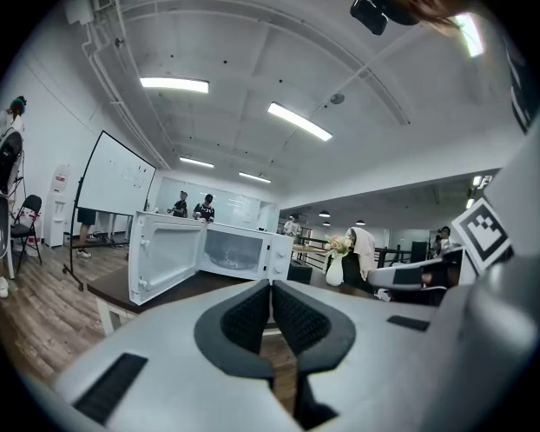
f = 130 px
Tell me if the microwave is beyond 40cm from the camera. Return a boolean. True
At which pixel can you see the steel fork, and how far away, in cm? I can't spot any steel fork.
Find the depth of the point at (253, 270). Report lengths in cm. Depth: 65cm.
